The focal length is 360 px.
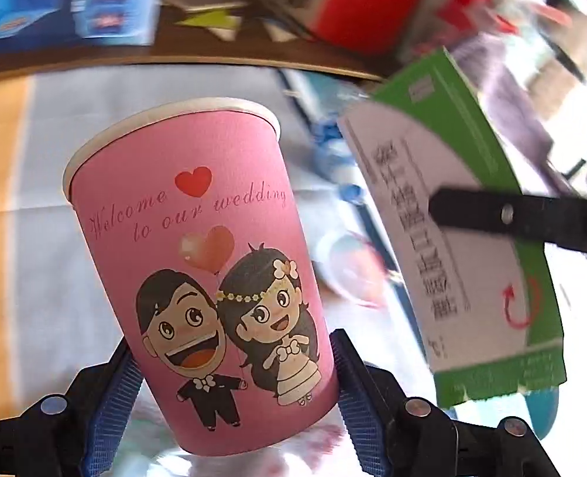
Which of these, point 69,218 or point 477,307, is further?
point 69,218

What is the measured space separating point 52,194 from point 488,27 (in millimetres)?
668

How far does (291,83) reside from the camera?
0.459 meters

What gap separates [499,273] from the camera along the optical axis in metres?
0.143

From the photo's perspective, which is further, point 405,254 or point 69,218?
point 69,218

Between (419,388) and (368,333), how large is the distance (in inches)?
2.67

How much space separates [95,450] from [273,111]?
0.404 m

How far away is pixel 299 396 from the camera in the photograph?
3.17 inches

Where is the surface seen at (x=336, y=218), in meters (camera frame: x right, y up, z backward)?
(0.042, 0.020, -0.346)

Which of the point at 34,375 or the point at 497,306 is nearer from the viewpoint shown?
the point at 497,306

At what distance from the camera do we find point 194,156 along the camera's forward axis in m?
0.077

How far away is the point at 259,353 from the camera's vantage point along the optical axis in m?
0.077

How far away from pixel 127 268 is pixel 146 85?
0.352 meters

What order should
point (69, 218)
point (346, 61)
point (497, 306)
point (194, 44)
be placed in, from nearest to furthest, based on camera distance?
point (497, 306) → point (69, 218) → point (194, 44) → point (346, 61)

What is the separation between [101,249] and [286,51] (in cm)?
49.3

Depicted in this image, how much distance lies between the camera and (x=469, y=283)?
0.153 m

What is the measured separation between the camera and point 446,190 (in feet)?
0.486

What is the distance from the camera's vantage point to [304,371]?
0.082 meters

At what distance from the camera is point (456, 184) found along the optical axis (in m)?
0.149

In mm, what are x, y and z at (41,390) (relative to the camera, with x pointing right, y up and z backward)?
(-150, -94, -165)

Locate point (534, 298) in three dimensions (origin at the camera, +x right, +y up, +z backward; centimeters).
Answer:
(10.9, -2.5, -13.3)

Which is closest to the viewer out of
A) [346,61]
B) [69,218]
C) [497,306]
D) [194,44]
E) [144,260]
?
[144,260]

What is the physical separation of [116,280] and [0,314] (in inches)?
7.22
